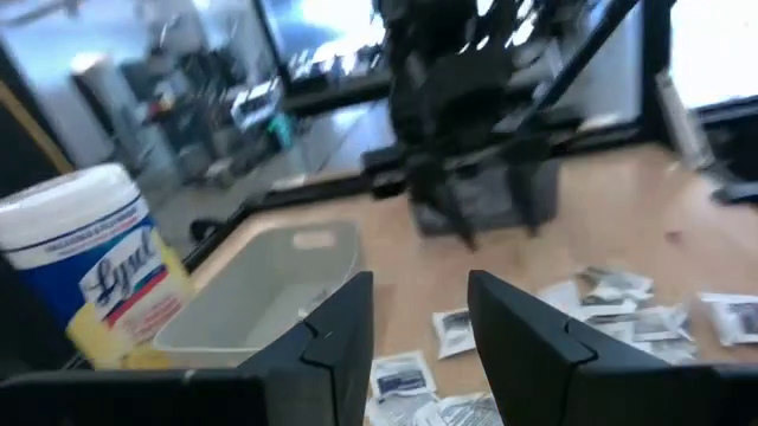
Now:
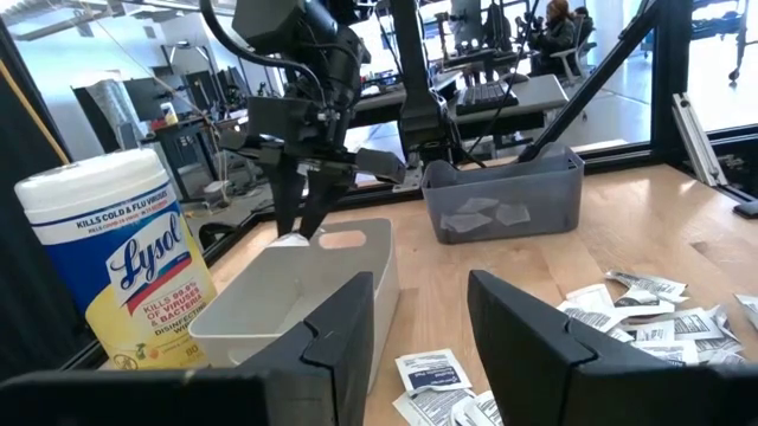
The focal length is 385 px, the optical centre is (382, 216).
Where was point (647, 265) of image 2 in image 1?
[619, 258]
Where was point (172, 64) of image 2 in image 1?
[164, 44]
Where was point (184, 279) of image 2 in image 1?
[160, 292]
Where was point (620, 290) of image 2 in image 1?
[588, 287]
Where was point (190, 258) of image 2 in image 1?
[166, 270]
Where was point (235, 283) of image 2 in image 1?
[209, 289]
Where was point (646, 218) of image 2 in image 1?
[625, 205]
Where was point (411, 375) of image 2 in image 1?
[379, 380]
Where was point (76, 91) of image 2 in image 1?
[70, 77]
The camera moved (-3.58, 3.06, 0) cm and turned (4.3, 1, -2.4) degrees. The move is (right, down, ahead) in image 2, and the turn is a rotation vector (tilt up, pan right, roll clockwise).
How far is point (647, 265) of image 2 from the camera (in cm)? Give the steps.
Match in image 1: (619, 258)
Lens distortion: small
Without the rotation = (619, 258) rotated by (-4.3, -1, 2.4) degrees = (610, 297)
Disparity in x = 610 − 647 = -37 px
Pixels from centre = 610 − 382 = 228 px
Depth = (focal length × move right − pixels from centre × move ahead) / disparity = (385 × (-3.58) − 228 × 0) / (-37) = (-1378.3 − 0) / (-37) = -1378.3 / (-37) = 37.3 cm
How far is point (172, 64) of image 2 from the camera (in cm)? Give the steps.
Match in image 1: (164, 44)
Lens distortion: small
Without the rotation = (164, 44) rotated by (-4.3, -1, 2.4) degrees = (169, 67)
Disparity in x = 169 − 172 = -3 px, too small to triangulate
Depth ≈ 456.0 cm
